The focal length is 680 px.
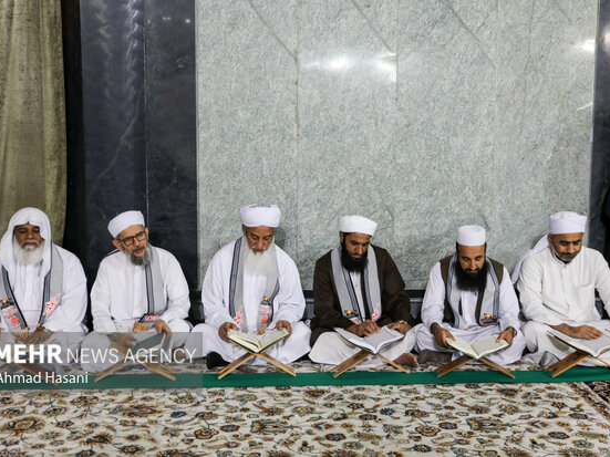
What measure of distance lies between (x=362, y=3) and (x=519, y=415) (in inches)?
130

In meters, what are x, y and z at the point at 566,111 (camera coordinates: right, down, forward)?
(2.09, -0.94, 5.49)

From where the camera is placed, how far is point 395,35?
17.6ft

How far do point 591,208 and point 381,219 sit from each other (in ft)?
5.63

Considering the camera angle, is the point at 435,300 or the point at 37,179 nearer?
the point at 435,300

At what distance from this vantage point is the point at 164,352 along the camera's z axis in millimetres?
4224

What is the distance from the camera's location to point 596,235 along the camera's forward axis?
18.3ft

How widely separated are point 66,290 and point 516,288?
10.8ft

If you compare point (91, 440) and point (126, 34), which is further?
point (126, 34)

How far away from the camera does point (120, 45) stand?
513 centimetres

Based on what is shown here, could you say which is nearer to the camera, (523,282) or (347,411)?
(347,411)

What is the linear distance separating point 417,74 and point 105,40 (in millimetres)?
2412

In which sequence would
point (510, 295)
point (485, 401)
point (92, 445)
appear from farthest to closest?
point (510, 295)
point (485, 401)
point (92, 445)

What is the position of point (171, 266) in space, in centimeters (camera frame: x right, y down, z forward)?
(-92, 26, 467)

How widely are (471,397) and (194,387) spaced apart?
1.57m

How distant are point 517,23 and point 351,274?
2437mm

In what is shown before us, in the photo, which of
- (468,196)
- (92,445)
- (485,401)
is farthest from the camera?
(468,196)

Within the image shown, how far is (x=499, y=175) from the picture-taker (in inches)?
217

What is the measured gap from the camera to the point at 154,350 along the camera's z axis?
4087 mm

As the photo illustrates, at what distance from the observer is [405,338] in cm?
451

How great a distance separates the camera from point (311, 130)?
5411mm

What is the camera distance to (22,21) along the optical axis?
5.60 meters

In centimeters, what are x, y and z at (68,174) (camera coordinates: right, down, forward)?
(-199, -46, 573)
